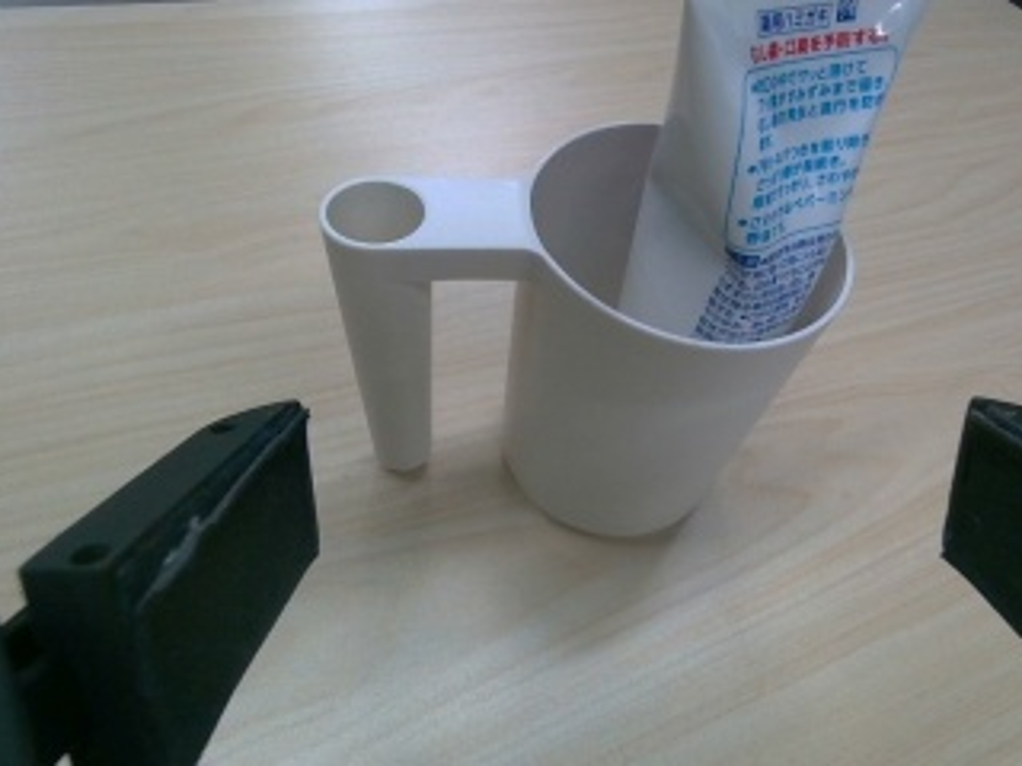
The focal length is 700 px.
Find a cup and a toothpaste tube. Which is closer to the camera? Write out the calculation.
Cup: pixel (633, 400), depth ≈ 15.5 cm
Toothpaste tube: pixel (784, 68), depth ≈ 12.2 cm
Comparison: 12.2 < 15.5
Closer: toothpaste tube
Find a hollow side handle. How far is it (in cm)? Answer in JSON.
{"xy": [419, 231], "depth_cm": 13.8}
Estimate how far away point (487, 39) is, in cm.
38.1
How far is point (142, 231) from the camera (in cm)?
26.0
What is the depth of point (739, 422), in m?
0.167
